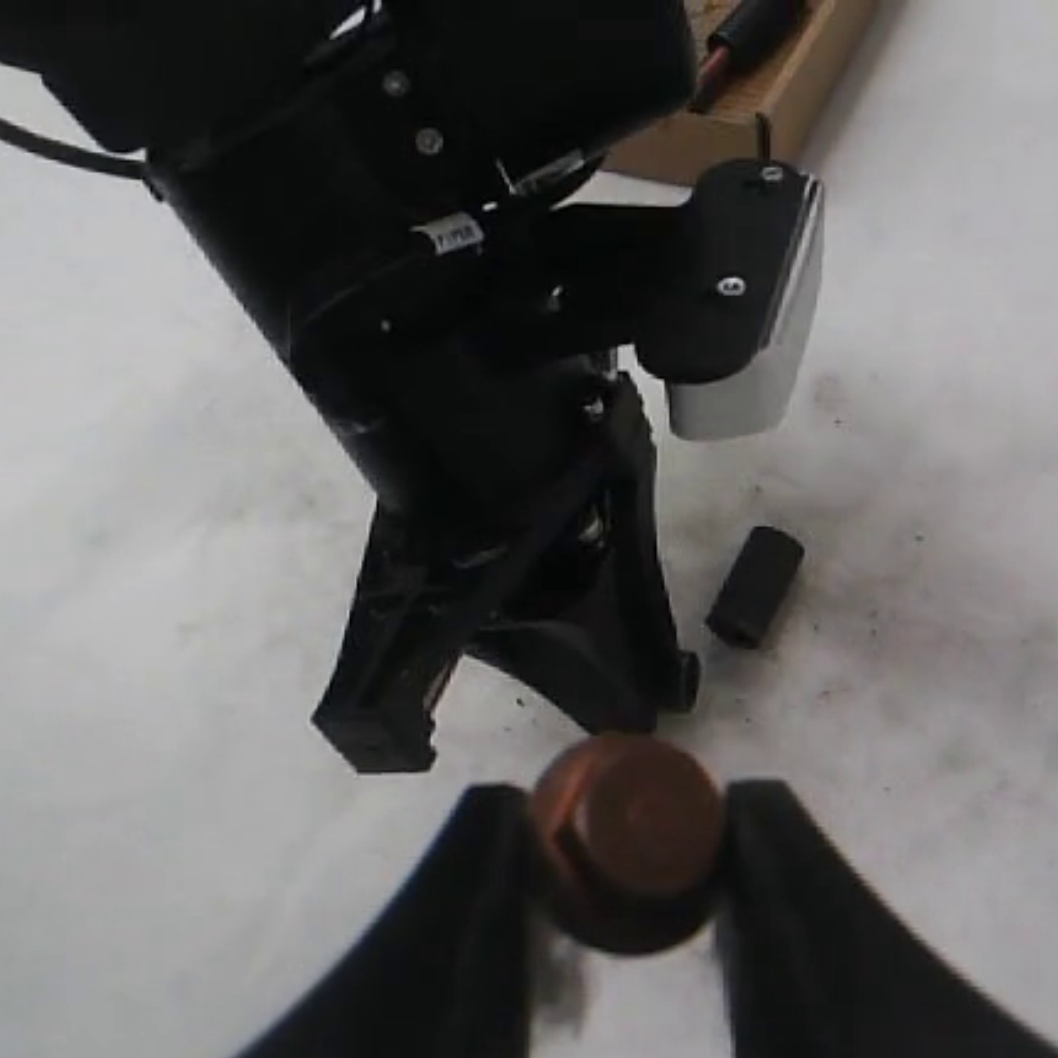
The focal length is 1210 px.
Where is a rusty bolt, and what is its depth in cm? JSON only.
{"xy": [623, 823], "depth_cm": 10.6}
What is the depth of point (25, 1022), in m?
0.354
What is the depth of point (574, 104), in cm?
21.7
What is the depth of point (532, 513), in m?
0.266
